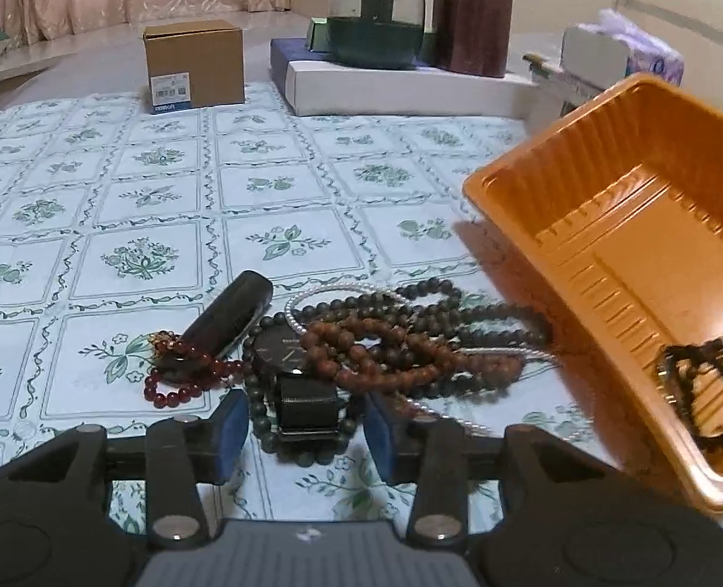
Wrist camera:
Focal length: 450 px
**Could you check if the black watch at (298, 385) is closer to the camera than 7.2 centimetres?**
No

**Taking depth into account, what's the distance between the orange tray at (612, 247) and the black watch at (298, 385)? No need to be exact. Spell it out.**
Twenty-five centimetres

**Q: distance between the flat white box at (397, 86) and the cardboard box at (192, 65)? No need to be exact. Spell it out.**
Twenty-five centimetres

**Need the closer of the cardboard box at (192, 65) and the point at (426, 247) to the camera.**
The point at (426, 247)

